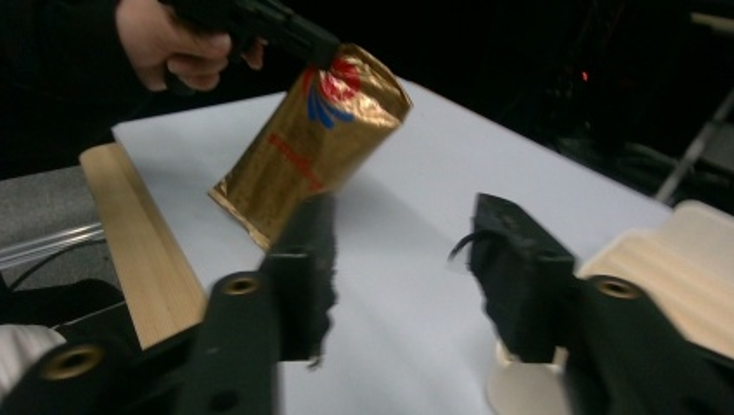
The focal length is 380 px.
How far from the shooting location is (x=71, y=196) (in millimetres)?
1329

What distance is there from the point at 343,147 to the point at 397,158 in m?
0.217

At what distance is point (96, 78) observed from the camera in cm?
28.5

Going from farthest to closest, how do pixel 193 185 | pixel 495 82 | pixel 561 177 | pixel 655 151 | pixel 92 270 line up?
pixel 655 151
pixel 495 82
pixel 92 270
pixel 561 177
pixel 193 185

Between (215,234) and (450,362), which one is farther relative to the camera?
(215,234)

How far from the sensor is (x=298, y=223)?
87 mm

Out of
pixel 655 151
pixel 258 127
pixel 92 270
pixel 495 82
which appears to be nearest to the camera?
pixel 258 127

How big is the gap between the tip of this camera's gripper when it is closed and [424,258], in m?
0.257

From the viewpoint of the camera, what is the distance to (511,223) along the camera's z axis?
0.282 ft

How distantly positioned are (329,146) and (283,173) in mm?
55

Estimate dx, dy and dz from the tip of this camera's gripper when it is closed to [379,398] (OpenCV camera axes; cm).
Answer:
(0.1, 12.1, 14.2)

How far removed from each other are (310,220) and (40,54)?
11.86 inches

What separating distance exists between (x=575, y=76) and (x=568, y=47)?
19.9 centimetres

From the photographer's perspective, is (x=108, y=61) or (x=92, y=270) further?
(x=92, y=270)

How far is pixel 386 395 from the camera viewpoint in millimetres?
256

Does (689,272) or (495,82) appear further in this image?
(495,82)

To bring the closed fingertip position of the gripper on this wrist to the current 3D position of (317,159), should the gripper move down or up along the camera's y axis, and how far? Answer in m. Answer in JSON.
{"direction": "up", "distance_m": 0.047}

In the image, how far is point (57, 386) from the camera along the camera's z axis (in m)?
0.051

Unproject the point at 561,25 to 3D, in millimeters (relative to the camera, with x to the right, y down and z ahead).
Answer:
(711, -666, 1351)

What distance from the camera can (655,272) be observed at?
283 mm

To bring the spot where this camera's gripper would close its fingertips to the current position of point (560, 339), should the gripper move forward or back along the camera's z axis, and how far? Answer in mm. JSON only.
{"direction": "back", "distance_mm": 36}

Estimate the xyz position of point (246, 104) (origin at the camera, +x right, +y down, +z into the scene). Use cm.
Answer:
(-18.7, -16.4, 59.2)

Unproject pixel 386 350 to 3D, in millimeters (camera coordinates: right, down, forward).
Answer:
(16, 107, 283)

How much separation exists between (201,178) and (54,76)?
0.575ft

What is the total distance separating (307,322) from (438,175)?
41.7 centimetres

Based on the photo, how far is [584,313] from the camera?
66 mm

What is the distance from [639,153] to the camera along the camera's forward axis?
1863 mm
